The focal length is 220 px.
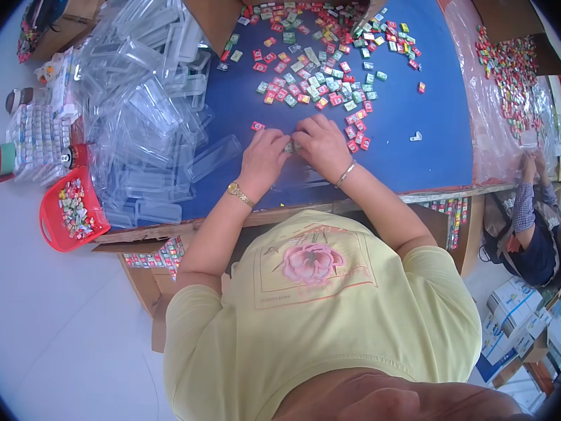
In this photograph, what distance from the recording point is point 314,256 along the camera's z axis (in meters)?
0.27

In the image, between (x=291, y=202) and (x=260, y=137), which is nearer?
(x=260, y=137)

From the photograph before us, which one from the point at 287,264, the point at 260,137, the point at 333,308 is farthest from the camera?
the point at 260,137

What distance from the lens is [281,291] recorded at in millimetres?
239

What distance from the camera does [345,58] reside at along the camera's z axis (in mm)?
370

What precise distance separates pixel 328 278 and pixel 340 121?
33.2 cm

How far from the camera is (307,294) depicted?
229 mm

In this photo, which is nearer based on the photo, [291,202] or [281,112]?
[281,112]

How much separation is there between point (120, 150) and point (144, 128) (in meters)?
0.12

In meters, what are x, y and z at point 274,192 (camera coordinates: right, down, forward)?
(-0.012, -0.039, 0.473)

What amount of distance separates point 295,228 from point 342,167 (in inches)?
5.30

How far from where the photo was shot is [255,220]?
18.33 inches

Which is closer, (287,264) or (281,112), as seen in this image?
(287,264)

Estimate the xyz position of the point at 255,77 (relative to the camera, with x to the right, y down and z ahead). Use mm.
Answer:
(-51, -277, 390)

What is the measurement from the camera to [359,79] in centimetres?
38.6

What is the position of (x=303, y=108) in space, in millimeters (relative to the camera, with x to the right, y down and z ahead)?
(47, -211, 414)

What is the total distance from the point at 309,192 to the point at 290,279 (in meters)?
0.25

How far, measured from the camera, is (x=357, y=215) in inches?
18.12

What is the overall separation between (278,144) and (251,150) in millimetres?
50

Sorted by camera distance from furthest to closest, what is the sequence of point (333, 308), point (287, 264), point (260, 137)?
point (260, 137), point (287, 264), point (333, 308)

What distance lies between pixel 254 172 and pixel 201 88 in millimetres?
228

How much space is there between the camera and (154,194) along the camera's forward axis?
1.484 ft

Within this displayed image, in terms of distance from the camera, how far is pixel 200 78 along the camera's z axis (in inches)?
15.13
